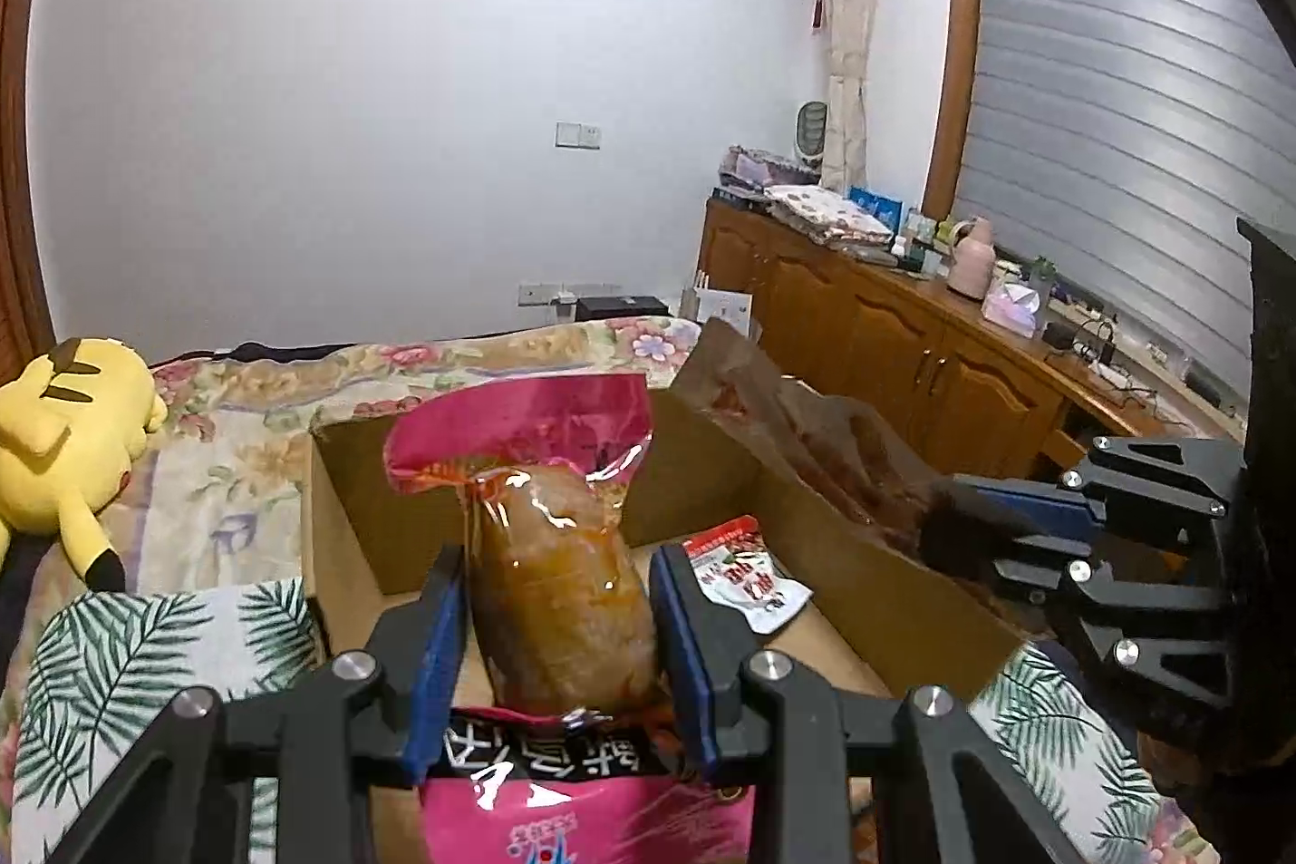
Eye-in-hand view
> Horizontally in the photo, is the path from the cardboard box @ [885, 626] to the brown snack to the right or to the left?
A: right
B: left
B: left
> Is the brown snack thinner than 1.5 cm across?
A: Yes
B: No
B: No
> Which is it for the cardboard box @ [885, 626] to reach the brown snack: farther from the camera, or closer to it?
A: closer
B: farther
A: closer
